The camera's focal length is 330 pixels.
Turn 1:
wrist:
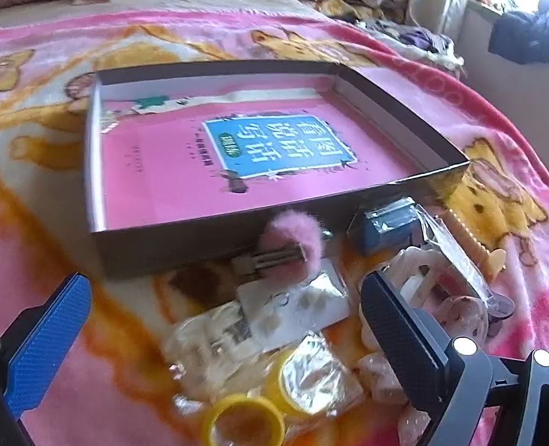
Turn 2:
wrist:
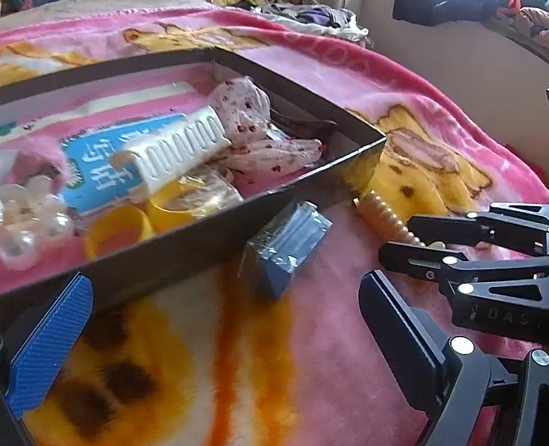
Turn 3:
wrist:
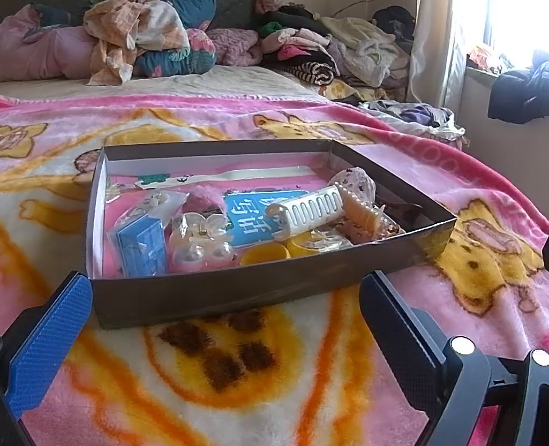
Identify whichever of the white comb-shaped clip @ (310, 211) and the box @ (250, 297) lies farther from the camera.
the white comb-shaped clip

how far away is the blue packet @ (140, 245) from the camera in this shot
0.184 m

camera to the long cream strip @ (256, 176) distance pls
0.389 m

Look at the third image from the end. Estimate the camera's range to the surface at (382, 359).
0.157 m

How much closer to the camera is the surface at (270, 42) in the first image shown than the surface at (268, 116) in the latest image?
0.114 m

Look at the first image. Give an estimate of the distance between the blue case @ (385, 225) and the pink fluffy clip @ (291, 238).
0.073 m

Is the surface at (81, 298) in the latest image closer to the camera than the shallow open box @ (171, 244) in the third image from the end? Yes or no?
yes

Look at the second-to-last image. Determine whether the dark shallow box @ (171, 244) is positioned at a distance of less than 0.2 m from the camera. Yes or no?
yes

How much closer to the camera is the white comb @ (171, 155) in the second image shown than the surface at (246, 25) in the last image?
1.634 m

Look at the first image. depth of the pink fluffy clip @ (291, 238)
0.167 m

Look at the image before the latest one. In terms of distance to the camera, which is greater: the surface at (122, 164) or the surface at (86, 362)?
the surface at (122, 164)

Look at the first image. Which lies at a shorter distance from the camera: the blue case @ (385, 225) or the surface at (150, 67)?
the blue case @ (385, 225)

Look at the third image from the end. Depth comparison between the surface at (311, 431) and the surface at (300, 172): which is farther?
the surface at (300, 172)

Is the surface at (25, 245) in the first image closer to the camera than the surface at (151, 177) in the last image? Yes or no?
yes

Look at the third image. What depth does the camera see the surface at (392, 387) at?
0.179 m

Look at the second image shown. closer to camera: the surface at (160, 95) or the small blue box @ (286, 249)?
the small blue box @ (286, 249)

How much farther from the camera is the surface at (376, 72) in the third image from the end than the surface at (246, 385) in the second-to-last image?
0.362 m

